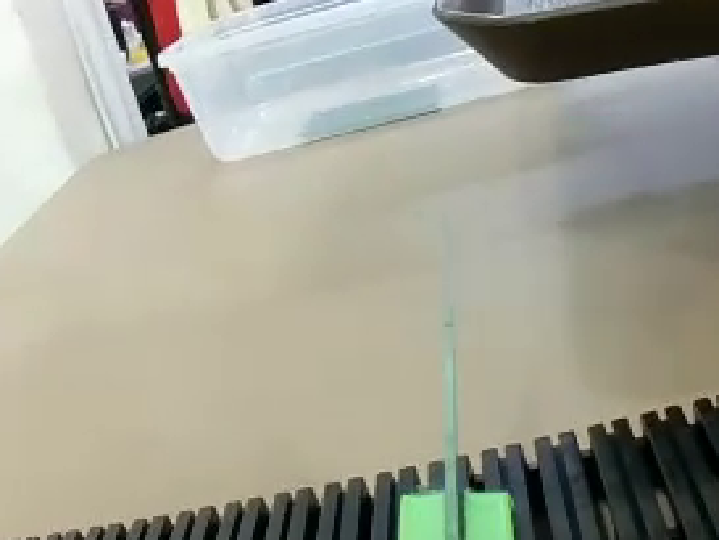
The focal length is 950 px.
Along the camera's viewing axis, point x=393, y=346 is 390mm out.
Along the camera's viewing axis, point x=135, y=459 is 362mm out.
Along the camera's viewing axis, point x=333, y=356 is 396mm out.
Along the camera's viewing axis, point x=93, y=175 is 917mm out.
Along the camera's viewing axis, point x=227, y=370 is 415mm out.
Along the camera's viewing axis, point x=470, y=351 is 367mm out.
